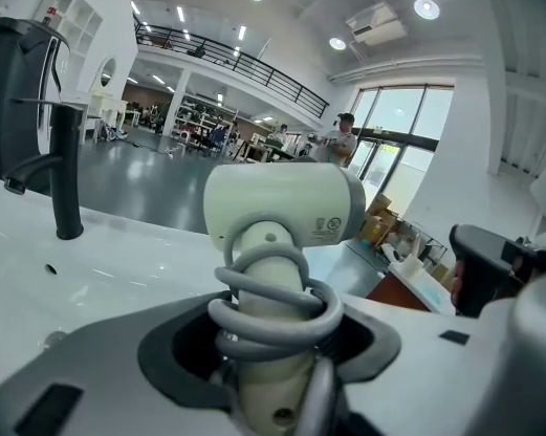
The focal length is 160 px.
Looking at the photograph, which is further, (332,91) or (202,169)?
(332,91)

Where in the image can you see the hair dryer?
(282, 210)

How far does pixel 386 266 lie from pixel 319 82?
656.9 centimetres

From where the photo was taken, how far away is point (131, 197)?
98.2cm

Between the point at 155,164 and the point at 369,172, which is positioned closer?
the point at 155,164

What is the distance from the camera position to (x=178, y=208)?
3.888 ft

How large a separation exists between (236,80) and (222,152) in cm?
239.6

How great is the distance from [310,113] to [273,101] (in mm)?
1505

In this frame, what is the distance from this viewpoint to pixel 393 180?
10.680 feet

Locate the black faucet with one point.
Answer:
(65, 174)

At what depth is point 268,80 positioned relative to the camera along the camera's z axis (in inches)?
169.83

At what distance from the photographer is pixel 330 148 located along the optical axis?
6.093 ft

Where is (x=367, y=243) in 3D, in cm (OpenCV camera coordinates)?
(171.0, 47.2, 261.1)

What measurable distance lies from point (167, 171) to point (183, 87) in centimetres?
388.4

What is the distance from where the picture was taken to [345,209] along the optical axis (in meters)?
0.104

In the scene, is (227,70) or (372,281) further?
(227,70)

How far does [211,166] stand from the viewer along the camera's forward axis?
2.848 metres

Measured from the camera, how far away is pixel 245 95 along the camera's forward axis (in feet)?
14.934

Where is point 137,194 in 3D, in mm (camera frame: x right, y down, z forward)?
(-1114, -190, 1058)
